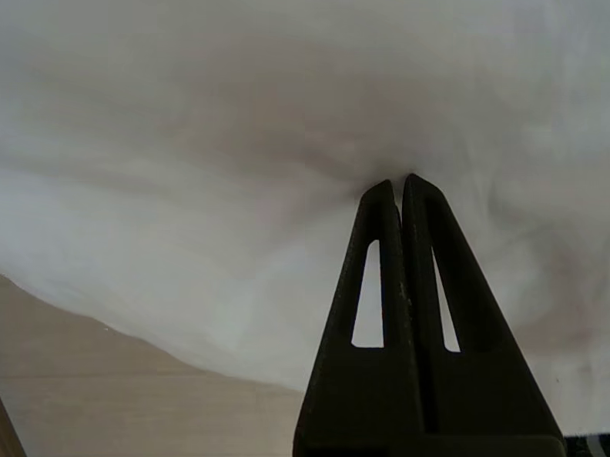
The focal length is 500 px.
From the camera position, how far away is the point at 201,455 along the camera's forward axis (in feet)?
3.568

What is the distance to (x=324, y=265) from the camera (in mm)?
155

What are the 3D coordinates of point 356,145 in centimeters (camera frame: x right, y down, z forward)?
(1.5, -2.3, 13.5)

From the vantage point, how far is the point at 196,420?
103.6 centimetres

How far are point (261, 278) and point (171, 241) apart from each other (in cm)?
3.1

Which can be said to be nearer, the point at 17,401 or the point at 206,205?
the point at 206,205

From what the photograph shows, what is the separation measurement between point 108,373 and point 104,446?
0.214 m

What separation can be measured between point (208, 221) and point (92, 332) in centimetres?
91.5

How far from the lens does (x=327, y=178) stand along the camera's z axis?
0.467 feet

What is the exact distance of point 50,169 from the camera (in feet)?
0.503

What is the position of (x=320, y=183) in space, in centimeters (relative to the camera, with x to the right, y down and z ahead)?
(0.5, -1.3, 14.4)

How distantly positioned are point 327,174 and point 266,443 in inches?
39.59

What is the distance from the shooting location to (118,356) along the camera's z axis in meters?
0.985

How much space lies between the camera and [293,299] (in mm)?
165

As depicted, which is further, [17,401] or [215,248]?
[17,401]

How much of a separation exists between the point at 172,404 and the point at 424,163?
1.003 metres

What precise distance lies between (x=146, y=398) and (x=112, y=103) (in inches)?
39.10

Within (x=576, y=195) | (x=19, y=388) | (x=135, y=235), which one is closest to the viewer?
(x=576, y=195)

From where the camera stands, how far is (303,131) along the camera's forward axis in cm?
13.6

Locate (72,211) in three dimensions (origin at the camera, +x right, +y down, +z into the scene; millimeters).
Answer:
(-70, -5, 160)

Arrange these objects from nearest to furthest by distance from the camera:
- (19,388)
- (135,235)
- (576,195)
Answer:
(576,195)
(135,235)
(19,388)

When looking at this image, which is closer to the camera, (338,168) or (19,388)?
(338,168)

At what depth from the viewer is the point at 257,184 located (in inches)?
5.86
